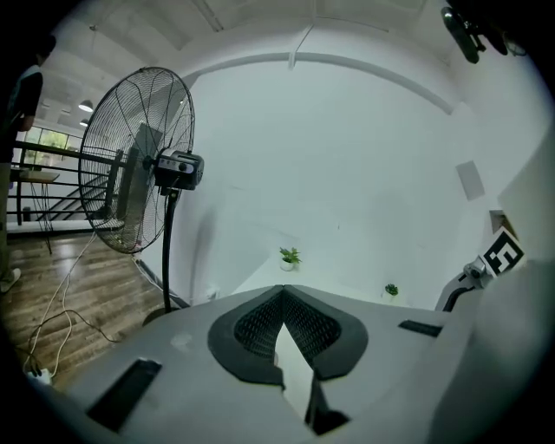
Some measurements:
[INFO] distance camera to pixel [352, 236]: 54 centimetres
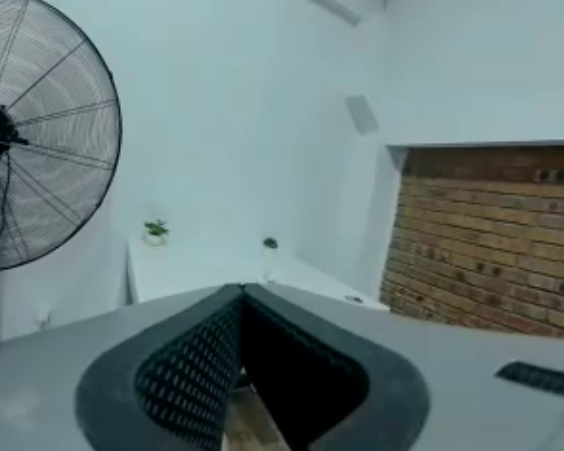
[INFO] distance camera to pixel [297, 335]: 9 centimetres
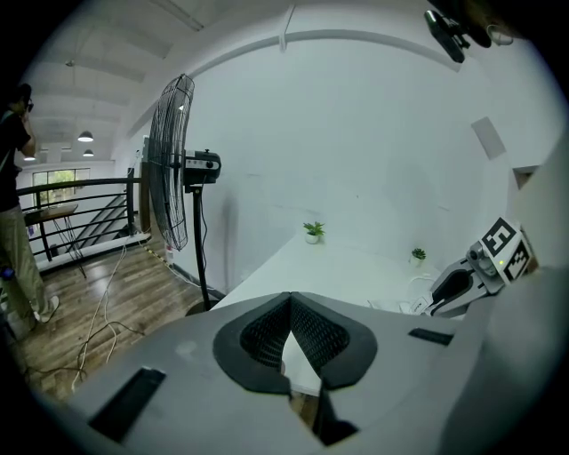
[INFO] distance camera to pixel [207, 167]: 52 centimetres
